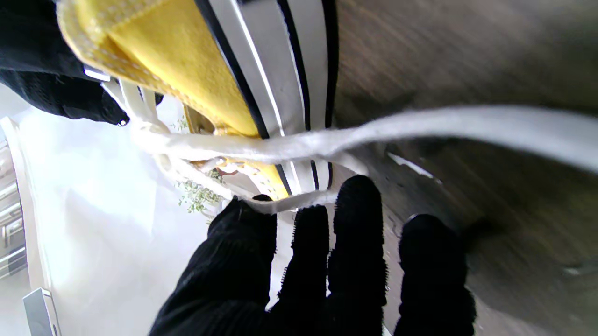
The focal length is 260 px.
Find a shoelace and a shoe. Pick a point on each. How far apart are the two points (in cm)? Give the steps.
Shoelace: at (553, 133), depth ≈ 4.1 cm
Shoe: at (239, 56), depth ≈ 7.2 cm
Difference in the image plane ≈ 6.3 cm
Depth difference = 7.2 - 4.1 = 3.1 cm
Distance = sqrt(difference in the image plane^2 + depth difference^2) = sqrt(6.3^2 + 3.1^2) = 7.0 cm
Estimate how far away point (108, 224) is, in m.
0.58
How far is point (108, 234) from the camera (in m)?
0.57
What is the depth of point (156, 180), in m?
0.61
